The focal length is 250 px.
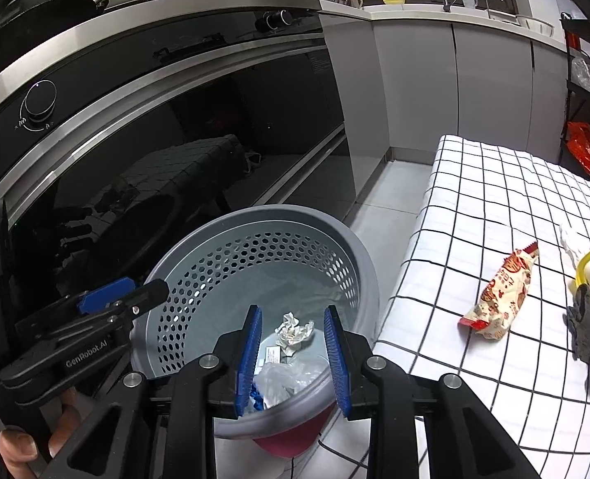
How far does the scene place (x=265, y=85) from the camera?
1.401 ft

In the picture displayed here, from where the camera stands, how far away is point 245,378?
0.245ft

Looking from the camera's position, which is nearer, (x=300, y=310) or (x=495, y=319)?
(x=495, y=319)

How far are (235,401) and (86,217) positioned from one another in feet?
1.015

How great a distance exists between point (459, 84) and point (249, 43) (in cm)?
93.1

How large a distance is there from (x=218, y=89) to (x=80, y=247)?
31.3cm

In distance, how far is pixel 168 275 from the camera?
0.982ft

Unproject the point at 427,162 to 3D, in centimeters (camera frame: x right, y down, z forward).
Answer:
(67.6, -40.1, 112.5)

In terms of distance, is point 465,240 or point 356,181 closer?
point 465,240

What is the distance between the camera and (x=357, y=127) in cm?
82.1

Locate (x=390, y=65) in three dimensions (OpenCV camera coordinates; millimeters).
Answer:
(425, -792, 882)

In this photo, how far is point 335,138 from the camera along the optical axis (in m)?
0.700

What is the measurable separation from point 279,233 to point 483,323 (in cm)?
26.3

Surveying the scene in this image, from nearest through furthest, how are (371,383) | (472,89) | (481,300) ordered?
(371,383) < (481,300) < (472,89)

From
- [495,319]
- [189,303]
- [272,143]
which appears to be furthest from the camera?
[272,143]

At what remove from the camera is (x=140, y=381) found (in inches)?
2.37

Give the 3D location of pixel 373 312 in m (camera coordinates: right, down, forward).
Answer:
(0.062, 0.057, 0.187)

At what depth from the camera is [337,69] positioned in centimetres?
62.6

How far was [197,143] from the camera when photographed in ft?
1.146

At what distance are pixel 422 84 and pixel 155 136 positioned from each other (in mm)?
1098

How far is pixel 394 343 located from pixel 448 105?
114.3 centimetres

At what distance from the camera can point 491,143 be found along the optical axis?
2.739 ft

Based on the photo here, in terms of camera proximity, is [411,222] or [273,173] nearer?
[273,173]
